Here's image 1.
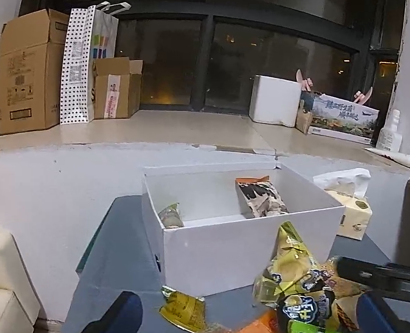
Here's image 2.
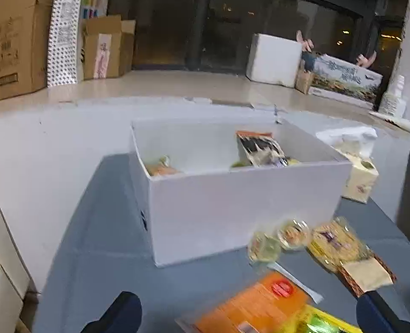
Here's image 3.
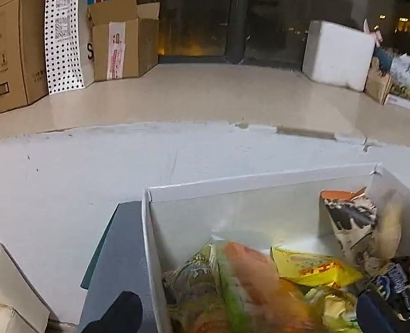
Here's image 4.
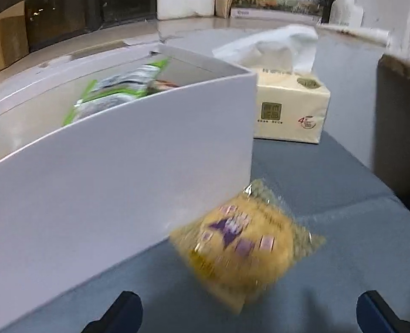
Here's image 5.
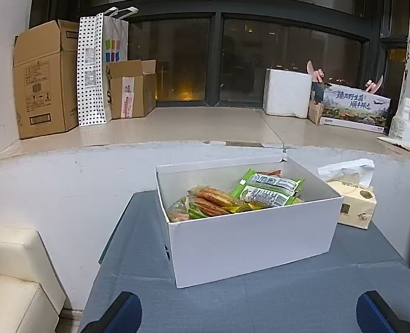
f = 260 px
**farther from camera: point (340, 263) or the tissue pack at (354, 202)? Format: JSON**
{"estimate": "tissue pack at (354, 202)"}

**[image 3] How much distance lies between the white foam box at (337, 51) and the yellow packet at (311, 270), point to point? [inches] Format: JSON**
{"estimate_in": 24.2}

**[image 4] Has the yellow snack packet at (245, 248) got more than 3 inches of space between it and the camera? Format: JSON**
{"estimate": true}

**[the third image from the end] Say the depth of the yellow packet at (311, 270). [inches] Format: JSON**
{"estimate_in": 8.2}

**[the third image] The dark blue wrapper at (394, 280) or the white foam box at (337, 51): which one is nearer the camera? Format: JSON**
{"estimate": "dark blue wrapper"}

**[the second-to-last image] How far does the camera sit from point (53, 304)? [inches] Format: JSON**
{"estimate_in": 6.3}

